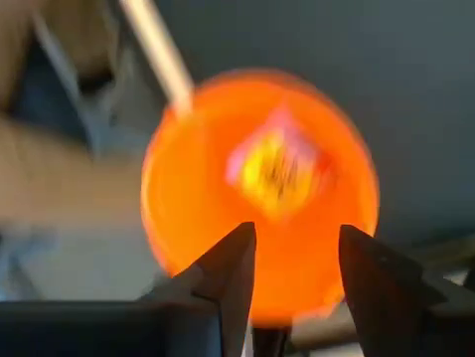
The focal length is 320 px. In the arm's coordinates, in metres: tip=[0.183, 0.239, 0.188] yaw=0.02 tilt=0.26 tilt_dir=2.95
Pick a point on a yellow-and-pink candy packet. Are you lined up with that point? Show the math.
Yellow-and-pink candy packet: pixel (276, 170)
Spot straight below the gripper: (339, 137)
Offset right in the image ≈ -0.046 m
Offset up in the image ≈ -0.022 m
Image right, in the arm's axes = (cos(yaw), sin(yaw)) = (cos(0.02), sin(0.02)) = (1.000, 0.020)
Image up, in the arm's axes = (-sin(yaw), cos(yaw)) = (-0.020, 1.000)
Move = offset right * image right + offset up * image up = -0.046 * (1.000, 0.020) + (-0.022) * (-0.020, 1.000) = (-0.046, -0.023) m
Goal = tip + move = (0.183, 0.239) + (-0.046, -0.023) = (0.137, 0.216) m
Distance to move = sqrt((-0.046)^2 + (-0.023)^2) = 0.051 m
Lined up (within 0.02 m)? 0.051 >= 0.02, so no
